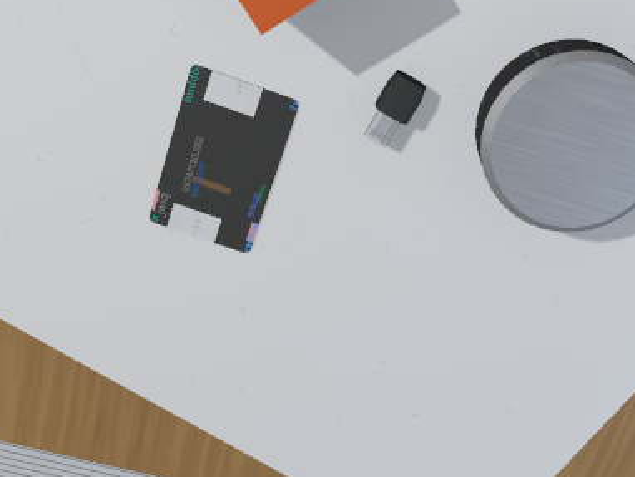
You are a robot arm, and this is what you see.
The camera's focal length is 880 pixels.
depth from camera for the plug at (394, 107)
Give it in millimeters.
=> 405 mm.
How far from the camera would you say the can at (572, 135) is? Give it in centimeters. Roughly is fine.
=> 38 cm.
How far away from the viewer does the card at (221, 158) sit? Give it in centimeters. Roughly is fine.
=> 44 cm.
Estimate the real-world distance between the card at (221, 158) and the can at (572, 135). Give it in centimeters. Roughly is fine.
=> 17 cm.
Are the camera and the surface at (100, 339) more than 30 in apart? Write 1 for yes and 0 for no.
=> 0
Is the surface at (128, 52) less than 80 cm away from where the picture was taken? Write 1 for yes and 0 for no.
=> 1
